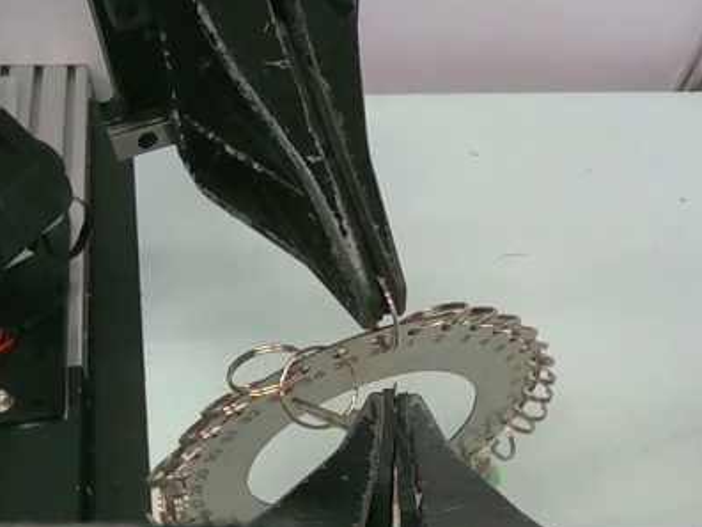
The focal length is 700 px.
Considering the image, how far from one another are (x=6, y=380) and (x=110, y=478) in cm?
9.9

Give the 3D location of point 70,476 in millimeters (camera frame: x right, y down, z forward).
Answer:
(-176, 133, 435)

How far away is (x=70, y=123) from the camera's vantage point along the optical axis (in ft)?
2.195

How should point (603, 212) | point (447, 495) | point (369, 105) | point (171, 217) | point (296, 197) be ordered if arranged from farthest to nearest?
point (369, 105) → point (603, 212) → point (171, 217) → point (296, 197) → point (447, 495)

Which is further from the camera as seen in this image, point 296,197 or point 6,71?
point 6,71

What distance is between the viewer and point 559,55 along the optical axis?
85.4 centimetres

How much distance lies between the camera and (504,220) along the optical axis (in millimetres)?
656

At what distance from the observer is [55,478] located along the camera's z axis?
1.422 ft

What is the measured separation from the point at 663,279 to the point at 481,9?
1.229ft

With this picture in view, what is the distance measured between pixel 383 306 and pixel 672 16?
0.785 metres

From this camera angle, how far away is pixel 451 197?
0.670 m

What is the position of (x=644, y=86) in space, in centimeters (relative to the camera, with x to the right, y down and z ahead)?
(38.2, -23.0, 89.7)

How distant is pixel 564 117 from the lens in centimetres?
77.9

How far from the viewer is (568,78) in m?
0.879

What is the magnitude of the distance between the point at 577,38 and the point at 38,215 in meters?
0.651

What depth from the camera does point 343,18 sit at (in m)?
0.195

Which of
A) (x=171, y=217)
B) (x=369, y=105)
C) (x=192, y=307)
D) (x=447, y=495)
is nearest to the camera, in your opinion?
(x=447, y=495)

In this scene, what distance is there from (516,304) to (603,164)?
0.779 ft

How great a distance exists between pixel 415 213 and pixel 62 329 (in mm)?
317

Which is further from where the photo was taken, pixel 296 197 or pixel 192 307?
pixel 192 307

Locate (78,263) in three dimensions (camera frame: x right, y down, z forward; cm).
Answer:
(-20.8, 0.1, 54.8)

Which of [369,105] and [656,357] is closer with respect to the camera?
[656,357]

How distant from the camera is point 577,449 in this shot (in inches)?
19.36
